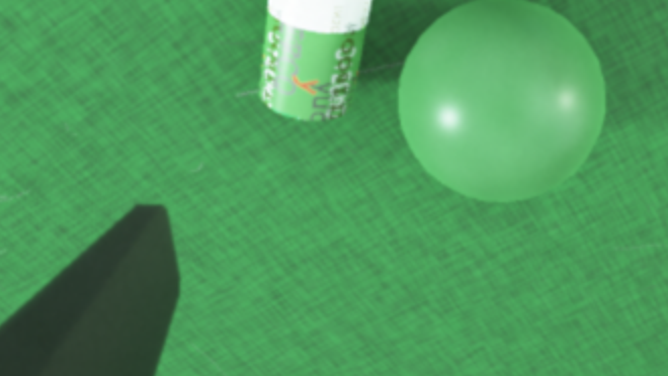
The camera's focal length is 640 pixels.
the ball horizontal offset from tool tip - 1.7 centimeters right
the battery lateral offset from jaws - 3.6 centimeters left
